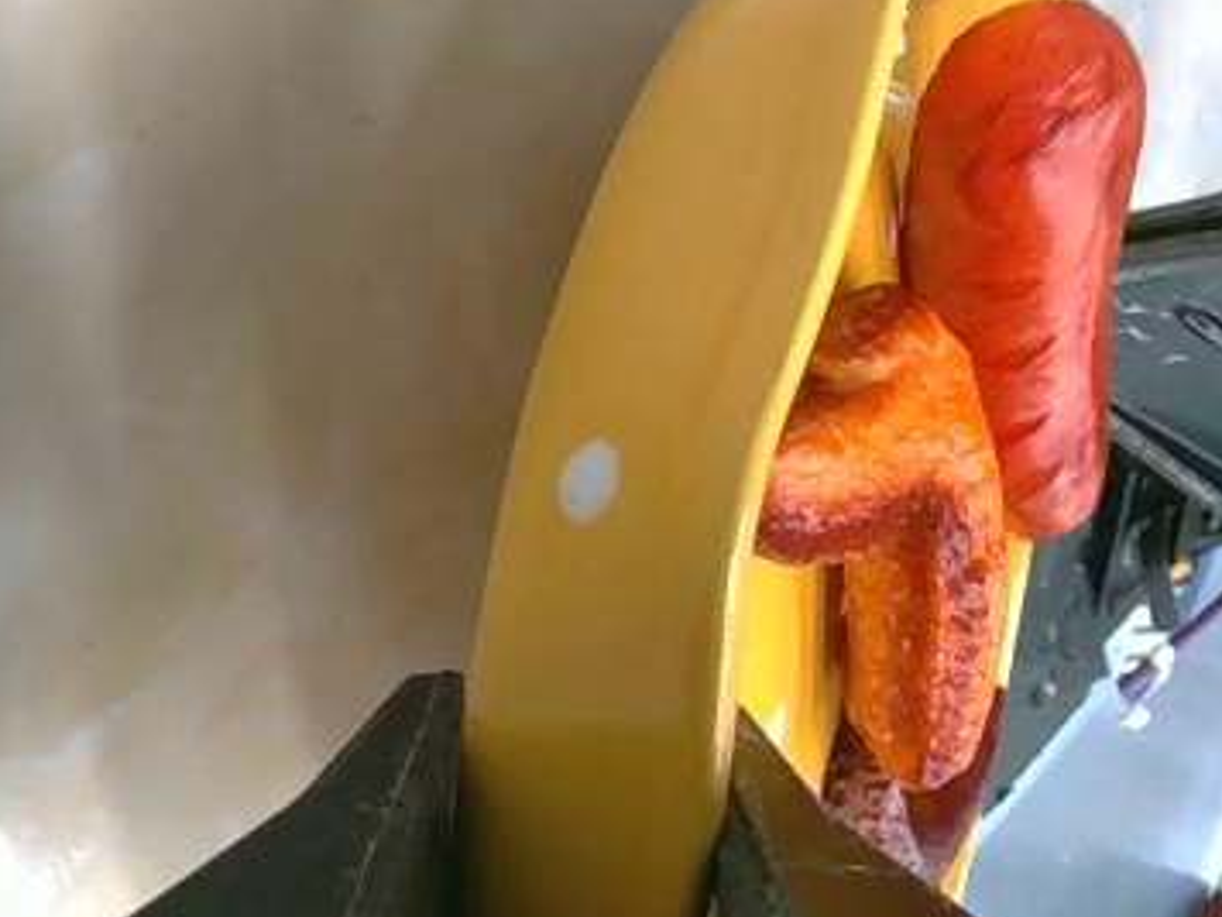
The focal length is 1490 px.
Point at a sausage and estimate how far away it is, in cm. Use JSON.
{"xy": [1031, 111], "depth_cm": 15.8}
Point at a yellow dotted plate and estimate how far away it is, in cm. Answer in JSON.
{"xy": [647, 633], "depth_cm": 11.1}
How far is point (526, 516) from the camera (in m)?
0.118
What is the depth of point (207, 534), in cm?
16.1
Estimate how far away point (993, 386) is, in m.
0.172
